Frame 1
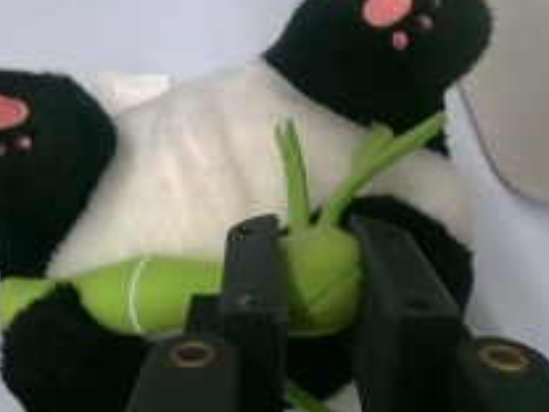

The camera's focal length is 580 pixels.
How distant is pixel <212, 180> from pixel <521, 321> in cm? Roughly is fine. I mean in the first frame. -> 17cm
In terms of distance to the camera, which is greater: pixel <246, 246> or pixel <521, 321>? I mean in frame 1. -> Pixel <521, 321> is deeper.
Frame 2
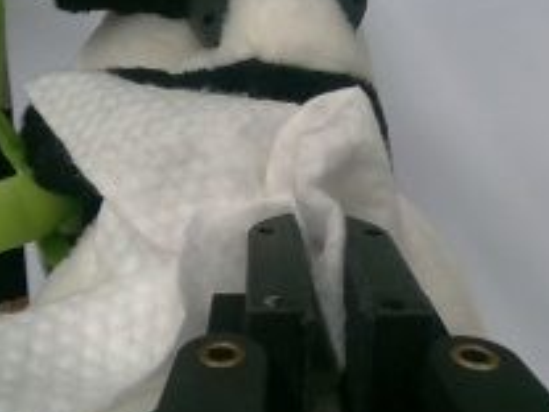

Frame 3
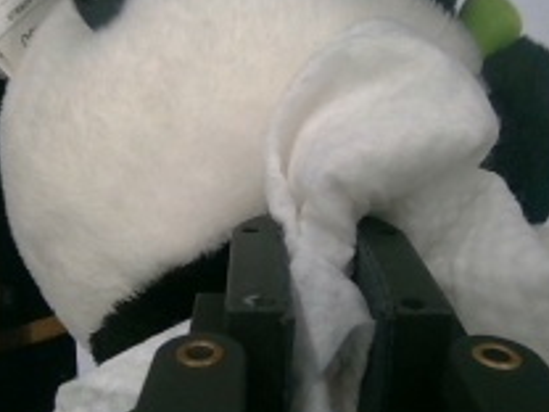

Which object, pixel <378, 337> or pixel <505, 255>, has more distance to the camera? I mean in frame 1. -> Pixel <505, 255>, I'd say.
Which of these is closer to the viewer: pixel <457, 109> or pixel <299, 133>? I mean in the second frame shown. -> Pixel <299, 133> is the nearer one.
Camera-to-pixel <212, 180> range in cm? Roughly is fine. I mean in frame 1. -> Pixel <212, 180> sits about 14cm away.
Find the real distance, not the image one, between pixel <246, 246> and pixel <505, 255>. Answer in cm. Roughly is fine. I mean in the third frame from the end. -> Close to 19cm.
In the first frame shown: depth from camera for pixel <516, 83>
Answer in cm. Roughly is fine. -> It's 23cm away.
